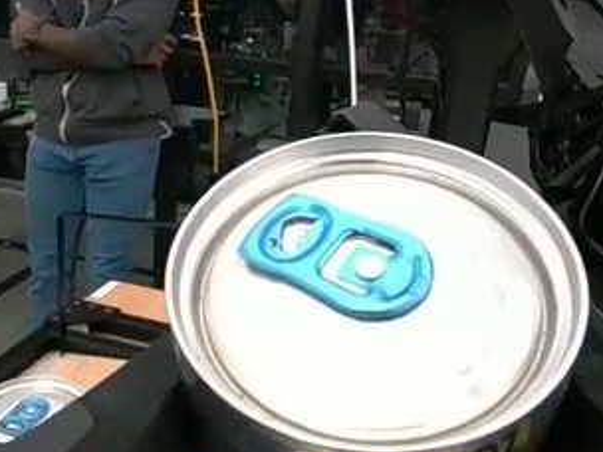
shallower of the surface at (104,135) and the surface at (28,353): The surface at (28,353)
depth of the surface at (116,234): 179 cm
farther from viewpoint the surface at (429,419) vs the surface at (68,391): The surface at (68,391)
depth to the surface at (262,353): 8 cm
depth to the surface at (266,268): 8 cm
